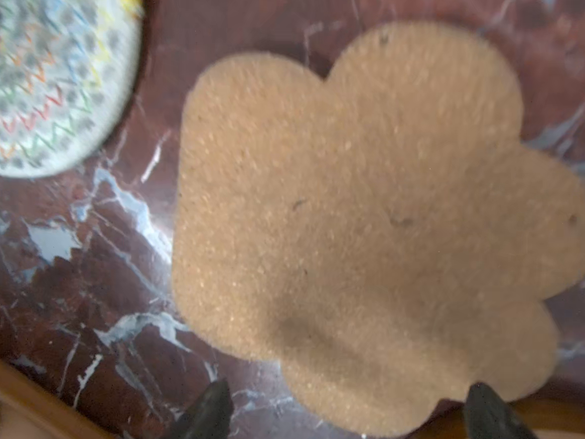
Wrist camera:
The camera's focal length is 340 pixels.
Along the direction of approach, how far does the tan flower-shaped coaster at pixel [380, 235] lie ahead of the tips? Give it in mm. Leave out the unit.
22
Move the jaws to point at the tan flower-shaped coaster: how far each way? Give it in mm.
12 to the right, then 36 up
